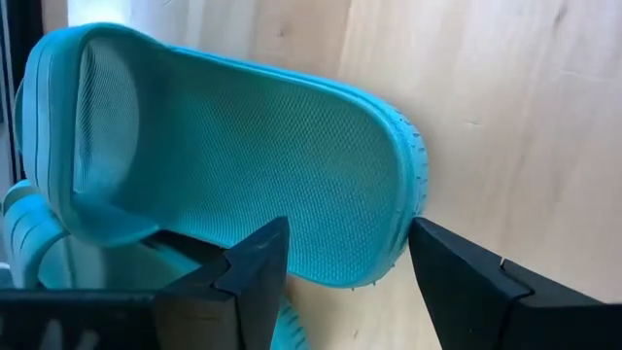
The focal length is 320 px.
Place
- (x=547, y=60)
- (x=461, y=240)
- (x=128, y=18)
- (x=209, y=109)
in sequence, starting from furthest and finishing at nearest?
(x=128, y=18) → (x=209, y=109) → (x=547, y=60) → (x=461, y=240)

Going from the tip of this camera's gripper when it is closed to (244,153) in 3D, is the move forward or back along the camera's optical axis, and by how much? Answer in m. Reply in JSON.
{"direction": "forward", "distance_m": 0.024}

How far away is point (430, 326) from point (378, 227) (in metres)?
0.04

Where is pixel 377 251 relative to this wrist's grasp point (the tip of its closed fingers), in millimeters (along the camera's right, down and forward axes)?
(12, 6, 0)

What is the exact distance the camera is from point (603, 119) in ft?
0.34

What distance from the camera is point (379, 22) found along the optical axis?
129 mm

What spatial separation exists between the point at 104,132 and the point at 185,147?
4.7 centimetres

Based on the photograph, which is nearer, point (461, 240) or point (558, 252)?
point (461, 240)

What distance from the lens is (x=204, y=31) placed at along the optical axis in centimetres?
16.7

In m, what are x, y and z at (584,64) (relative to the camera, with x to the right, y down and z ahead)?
(0.090, -0.038, 0.103)

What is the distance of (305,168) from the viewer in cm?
12.2

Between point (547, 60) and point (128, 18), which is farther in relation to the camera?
point (128, 18)

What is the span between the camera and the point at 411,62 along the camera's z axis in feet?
0.41

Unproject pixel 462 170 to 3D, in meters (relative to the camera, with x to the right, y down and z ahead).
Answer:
(0.059, -0.003, 0.124)

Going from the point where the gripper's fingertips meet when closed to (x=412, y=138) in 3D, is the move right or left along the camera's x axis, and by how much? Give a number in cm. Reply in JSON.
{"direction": "right", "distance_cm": 2.3}

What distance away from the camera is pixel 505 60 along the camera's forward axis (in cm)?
11.2

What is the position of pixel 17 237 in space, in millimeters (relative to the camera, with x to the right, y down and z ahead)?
(-170, 34, 179)

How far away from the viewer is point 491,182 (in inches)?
4.74

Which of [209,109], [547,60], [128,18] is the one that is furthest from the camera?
[128,18]

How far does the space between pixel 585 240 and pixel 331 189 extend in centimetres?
9.2

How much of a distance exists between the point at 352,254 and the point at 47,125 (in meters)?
0.13

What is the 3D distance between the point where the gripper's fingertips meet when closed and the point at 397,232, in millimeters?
19

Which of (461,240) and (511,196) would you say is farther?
(511,196)

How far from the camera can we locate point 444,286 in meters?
0.07

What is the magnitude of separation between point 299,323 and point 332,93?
0.392 feet

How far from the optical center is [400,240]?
0.329ft

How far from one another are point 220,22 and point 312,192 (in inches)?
4.19
